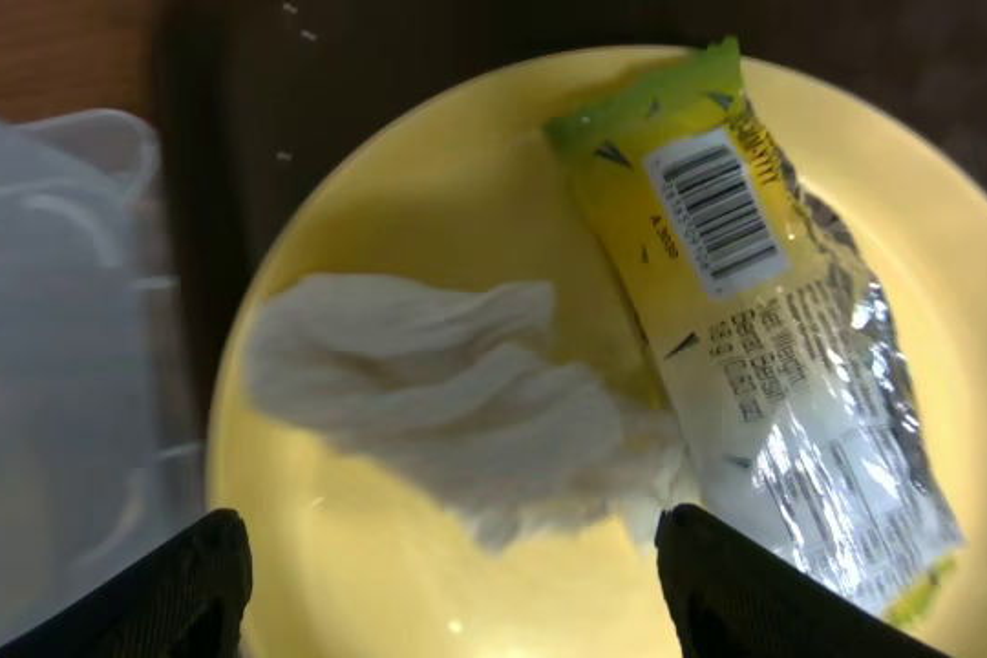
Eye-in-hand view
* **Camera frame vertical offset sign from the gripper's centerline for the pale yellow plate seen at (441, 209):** up
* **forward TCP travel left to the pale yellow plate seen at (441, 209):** 6.5 centimeters
